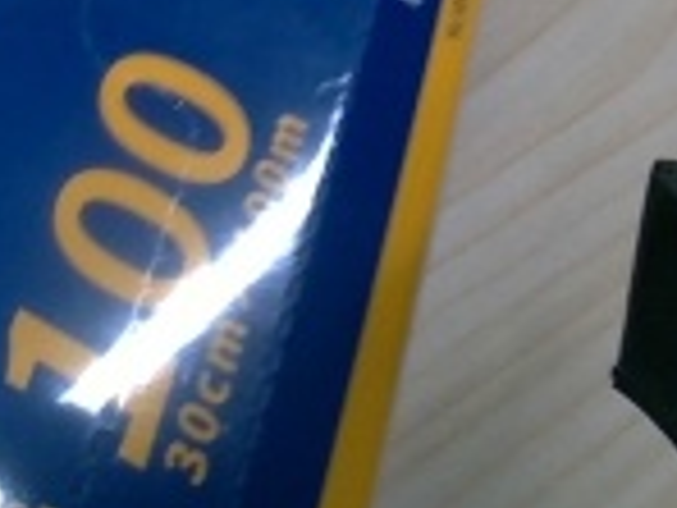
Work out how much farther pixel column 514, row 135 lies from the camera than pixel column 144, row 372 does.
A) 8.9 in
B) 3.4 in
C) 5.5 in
B) 3.4 in
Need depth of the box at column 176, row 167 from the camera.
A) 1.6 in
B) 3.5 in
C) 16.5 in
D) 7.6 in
B) 3.5 in
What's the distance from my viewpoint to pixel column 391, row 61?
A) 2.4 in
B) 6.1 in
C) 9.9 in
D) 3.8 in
D) 3.8 in
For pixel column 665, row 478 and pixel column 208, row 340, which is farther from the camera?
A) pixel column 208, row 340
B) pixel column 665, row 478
B) pixel column 665, row 478
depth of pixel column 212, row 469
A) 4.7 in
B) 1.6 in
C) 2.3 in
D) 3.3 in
D) 3.3 in
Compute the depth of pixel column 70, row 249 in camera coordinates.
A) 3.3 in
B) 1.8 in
A) 3.3 in
